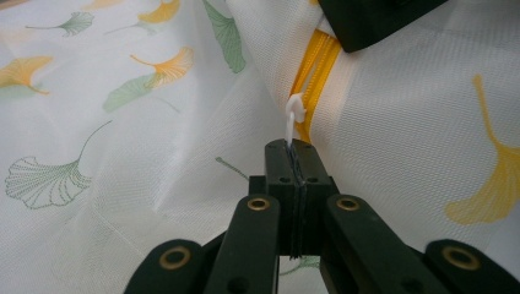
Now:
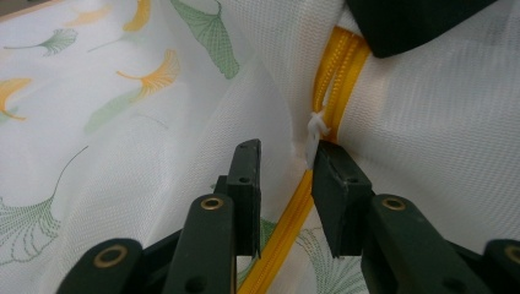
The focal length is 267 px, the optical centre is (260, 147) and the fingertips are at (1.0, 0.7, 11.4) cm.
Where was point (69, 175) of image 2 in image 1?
[92, 142]
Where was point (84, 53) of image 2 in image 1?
[100, 36]
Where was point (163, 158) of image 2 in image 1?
[176, 136]
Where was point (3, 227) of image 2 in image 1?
[39, 179]
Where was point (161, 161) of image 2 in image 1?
[174, 138]
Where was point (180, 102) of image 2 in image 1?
[191, 90]
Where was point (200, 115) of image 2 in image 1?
[208, 103]
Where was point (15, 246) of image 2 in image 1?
[52, 194]
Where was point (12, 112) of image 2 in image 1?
[37, 87]
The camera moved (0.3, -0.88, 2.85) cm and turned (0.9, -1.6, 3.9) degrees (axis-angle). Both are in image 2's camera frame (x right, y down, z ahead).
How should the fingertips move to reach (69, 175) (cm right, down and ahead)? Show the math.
Same point in image 1: (92, 142)
Lens distortion: small
Corrected for the turn = (92, 142) rotated by (-0.9, 1.6, -3.9) degrees = (102, 157)
Shift in x = 102 - 69 = 33 px
Pixels from centre = 102 - 260 = -158 px
Depth = (focal length * move right - pixels from centre * move ahead) / shift = (267 * 0.3 - (-158) * 2.85) / 33 = (80.1 - (-450.3)) / 33 = 530.4 / 33 = 16.1 cm
Right of the camera = (x - centre x) * depth / focal length = (69 - 260) * 16.1 / 267 = -11.5 cm
Down from the camera = (y - centre y) * depth / focal length = (175 - 147) * 16.1 / 267 = 1.7 cm
From the fingertips = (right, down, depth) - fingertips = (-11.5, 1.7, 16.1) - (1.0, 0.7, 11.4) = (-12.5, 1.0, 4.7) cm
Between the fingers? no
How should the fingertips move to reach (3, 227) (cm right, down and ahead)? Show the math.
Same point in image 1: (39, 179)
Lens distortion: small
Corrected for the turn = (39, 179) rotated by (-0.9, 1.6, -3.9) degrees = (54, 197)
Shift in x = 54 - 3 = 51 px
Pixels from centre = 54 - 260 = -206 px
Depth = (focal length * move right - pixels from centre * move ahead) / shift = (267 * 0.3 - (-206) * 2.85) / 51 = (80.1 - (-587.1)) / 51 = 667.2 / 51 = 13.1 cm
Right of the camera = (x - centre x) * depth / focal length = (3 - 260) * 13.1 / 267 = -12.6 cm
Down from the camera = (y - centre y) * depth / focal length = (227 - 147) * 13.1 / 267 = 3.9 cm
From the fingertips = (right, down, depth) - fingertips = (-12.6, 3.9, 13.1) - (1.0, 0.7, 11.4) = (-13.6, 3.2, 1.7) cm
Between the fingers? no
